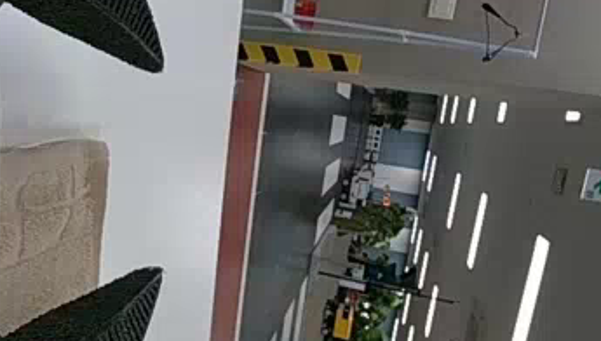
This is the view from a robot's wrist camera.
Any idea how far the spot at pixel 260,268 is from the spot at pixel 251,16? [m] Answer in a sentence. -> The straight-line distance between the spot at pixel 260,268 and the spot at pixel 251,16 is 2.471 m.
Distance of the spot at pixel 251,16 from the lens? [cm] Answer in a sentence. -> The distance from the camera to the spot at pixel 251,16 is 203.6 cm.
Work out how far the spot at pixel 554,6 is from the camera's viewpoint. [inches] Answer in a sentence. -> From the viewpoint of this photo, the spot at pixel 554,6 is 67.5 in away.
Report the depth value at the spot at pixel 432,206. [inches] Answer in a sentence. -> From the lens, the spot at pixel 432,206 is about 345.1 in away.
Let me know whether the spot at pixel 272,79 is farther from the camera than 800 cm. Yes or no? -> no
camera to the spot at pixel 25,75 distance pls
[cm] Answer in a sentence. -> Seen from the camera, the spot at pixel 25,75 lies at a depth of 22.5 cm.
